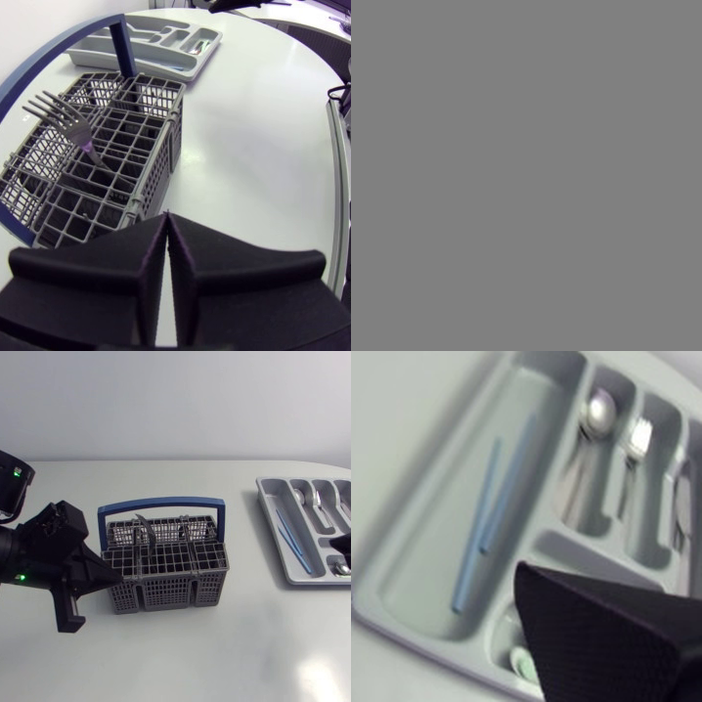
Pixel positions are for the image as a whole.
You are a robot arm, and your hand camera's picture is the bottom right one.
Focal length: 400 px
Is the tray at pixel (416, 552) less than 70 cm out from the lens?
yep

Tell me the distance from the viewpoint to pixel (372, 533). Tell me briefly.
Pixel (372, 533) lies at roughly 28.9 cm from the camera.

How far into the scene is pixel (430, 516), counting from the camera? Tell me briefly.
In camera coordinates, pixel (430, 516) has a depth of 30.9 cm.

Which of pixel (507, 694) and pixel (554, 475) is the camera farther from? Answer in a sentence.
Of pixel (507, 694) and pixel (554, 475), the one with the larger depth is pixel (554, 475).

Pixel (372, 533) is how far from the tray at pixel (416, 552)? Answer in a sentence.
Measured point to point, the tray at pixel (416, 552) and pixel (372, 533) are 3.7 cm apart.

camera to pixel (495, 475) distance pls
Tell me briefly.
By my estimate, pixel (495, 475) is 35.7 cm from the camera.

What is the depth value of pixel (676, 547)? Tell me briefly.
Along the camera's viewing axis, pixel (676, 547) is 39.4 cm out.

